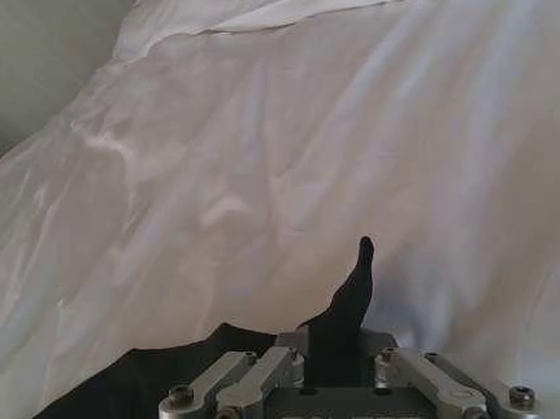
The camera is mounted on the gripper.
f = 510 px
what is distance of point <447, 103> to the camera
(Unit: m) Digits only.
0.288
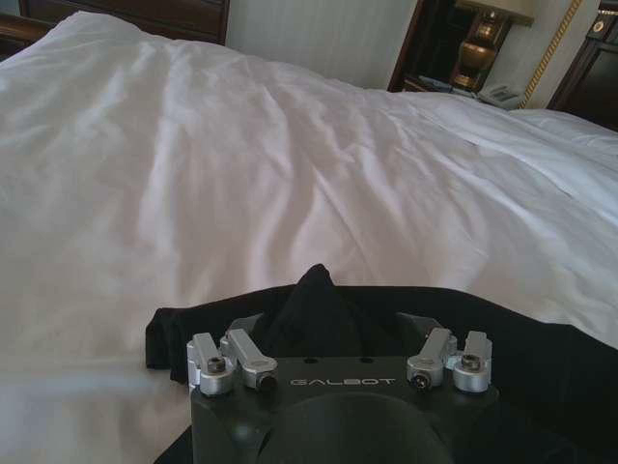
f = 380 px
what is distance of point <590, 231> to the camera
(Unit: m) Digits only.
0.637
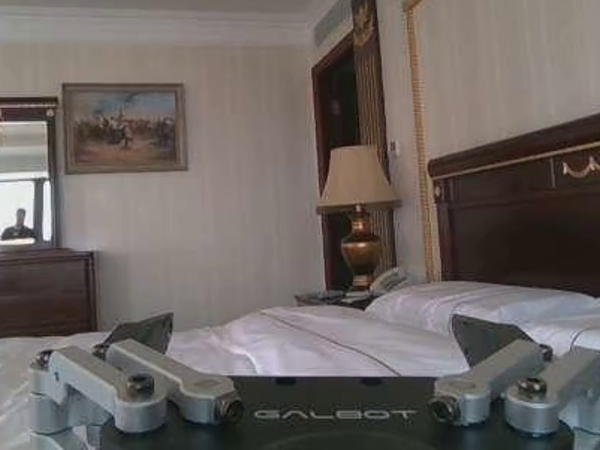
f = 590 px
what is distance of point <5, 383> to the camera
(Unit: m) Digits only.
1.296
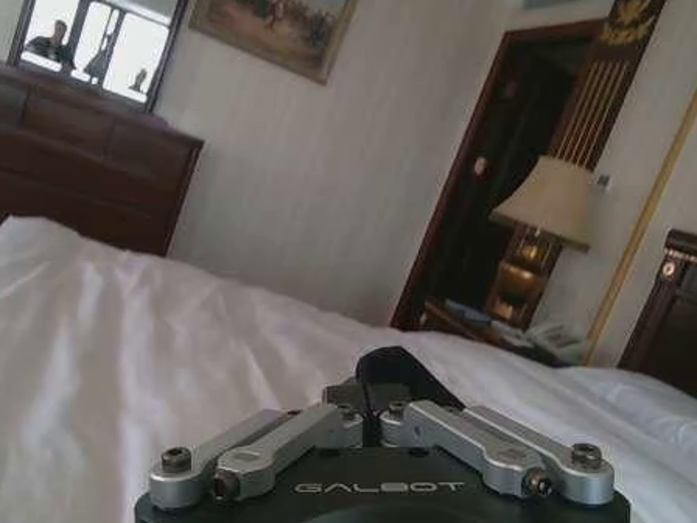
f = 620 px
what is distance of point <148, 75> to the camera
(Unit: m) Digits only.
3.047
